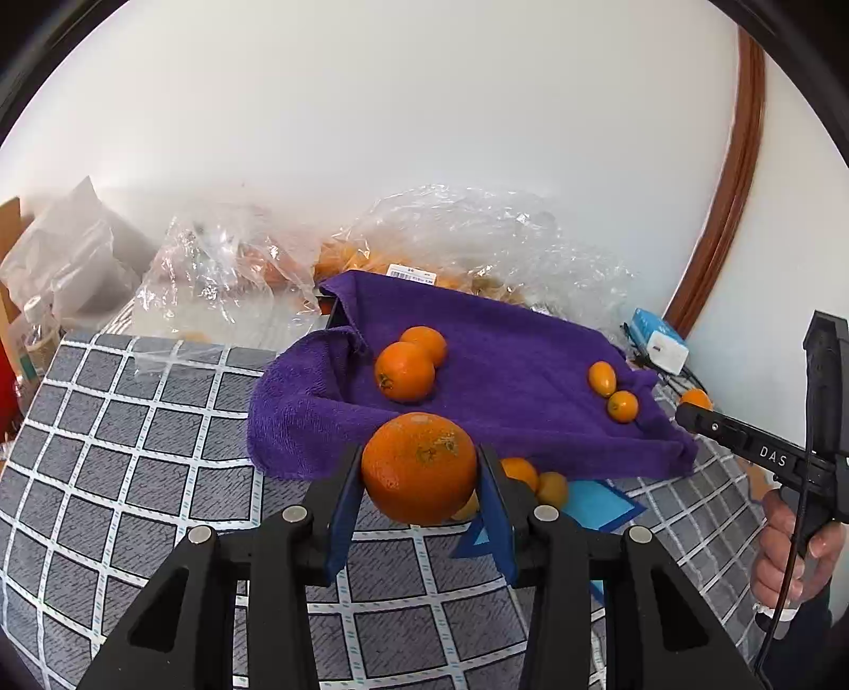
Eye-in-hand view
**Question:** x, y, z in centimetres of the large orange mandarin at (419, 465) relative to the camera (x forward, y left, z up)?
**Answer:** [9.5, 0.0, -3.0]

